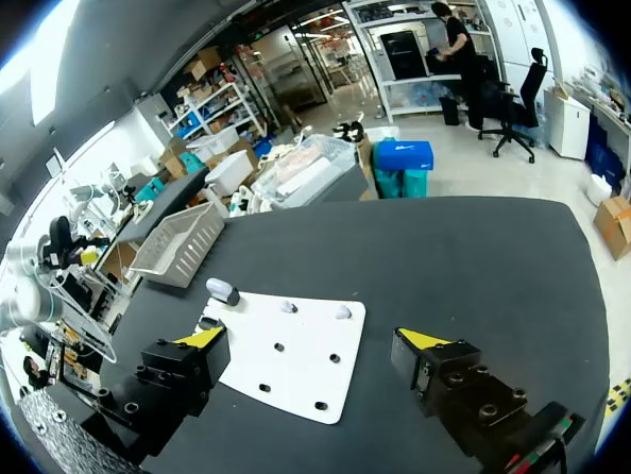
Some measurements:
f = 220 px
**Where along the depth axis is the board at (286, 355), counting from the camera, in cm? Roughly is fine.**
26 cm

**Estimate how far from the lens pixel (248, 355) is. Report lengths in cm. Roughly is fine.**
28 cm

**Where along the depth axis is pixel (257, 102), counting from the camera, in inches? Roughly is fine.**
115 in

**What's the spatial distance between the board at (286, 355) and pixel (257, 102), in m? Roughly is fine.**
3.57 m

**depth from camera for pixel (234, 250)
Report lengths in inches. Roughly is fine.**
19 in

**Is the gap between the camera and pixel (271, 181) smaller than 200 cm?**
yes

